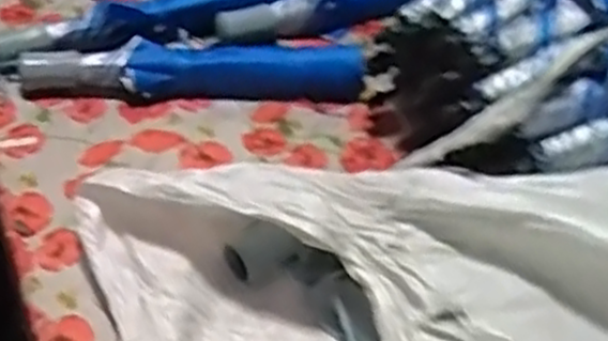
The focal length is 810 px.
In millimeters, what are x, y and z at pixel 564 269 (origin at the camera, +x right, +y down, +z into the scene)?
(178, 69, 596)

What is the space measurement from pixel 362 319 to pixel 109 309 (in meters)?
0.193

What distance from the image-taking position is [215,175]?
65.7 centimetres

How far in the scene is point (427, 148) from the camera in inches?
26.38

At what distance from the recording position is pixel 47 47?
2.552 feet

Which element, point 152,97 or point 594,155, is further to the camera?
point 152,97

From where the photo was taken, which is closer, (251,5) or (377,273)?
(377,273)

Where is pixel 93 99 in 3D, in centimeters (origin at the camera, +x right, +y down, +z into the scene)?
(-20.4, -6.9, 77.2)

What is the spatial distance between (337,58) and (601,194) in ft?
0.912

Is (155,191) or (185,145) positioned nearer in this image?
(155,191)

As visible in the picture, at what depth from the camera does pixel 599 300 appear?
0.595 metres

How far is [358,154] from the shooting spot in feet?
2.546

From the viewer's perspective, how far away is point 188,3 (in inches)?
33.22

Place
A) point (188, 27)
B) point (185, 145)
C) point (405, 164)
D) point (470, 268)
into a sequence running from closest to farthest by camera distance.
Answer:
point (470, 268)
point (405, 164)
point (185, 145)
point (188, 27)

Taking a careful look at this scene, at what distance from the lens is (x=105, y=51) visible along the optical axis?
786 mm

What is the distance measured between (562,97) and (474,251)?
138mm

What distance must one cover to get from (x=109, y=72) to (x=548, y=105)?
15.35 inches

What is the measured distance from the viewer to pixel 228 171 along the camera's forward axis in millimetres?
665

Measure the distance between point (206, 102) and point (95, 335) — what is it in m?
0.269

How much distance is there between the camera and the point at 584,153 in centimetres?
64.9

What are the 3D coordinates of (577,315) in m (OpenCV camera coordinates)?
(0.186, 0.100, 0.597)

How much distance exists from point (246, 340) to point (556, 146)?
27.9cm

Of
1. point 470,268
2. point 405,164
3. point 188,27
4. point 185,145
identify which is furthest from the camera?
point 188,27
